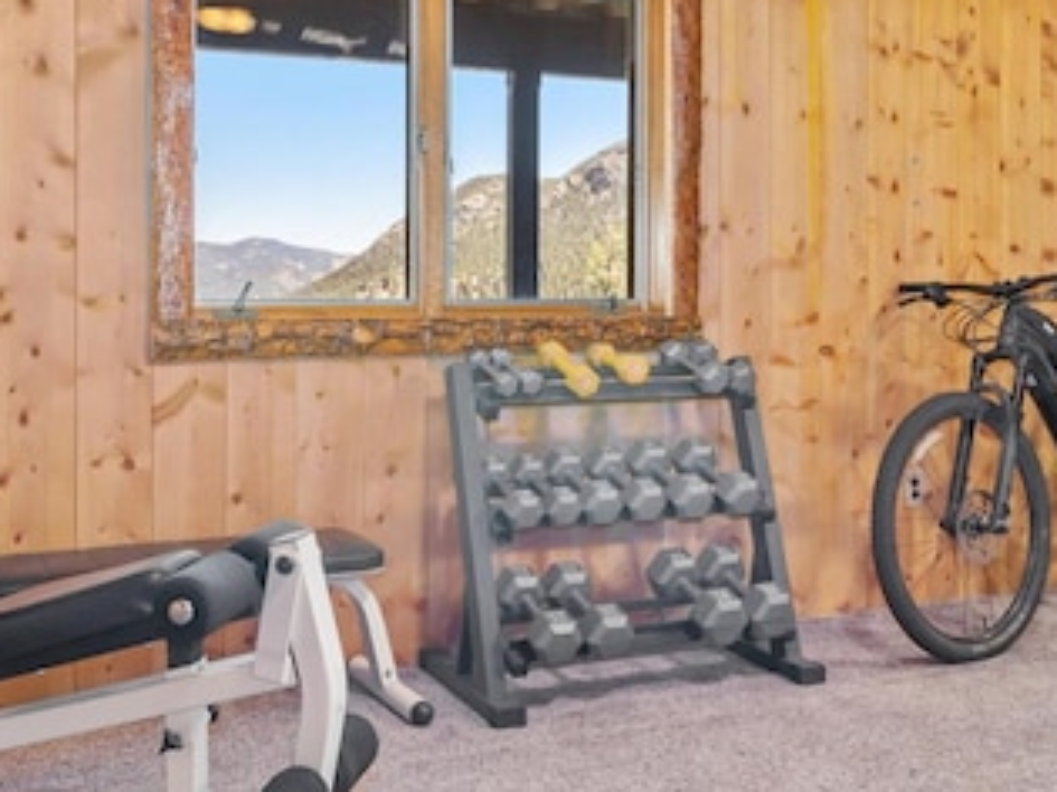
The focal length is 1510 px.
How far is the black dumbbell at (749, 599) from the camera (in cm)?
377.5
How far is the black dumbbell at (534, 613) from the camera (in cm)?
358.0
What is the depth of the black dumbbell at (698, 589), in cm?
373.0
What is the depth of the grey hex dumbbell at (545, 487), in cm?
366.6
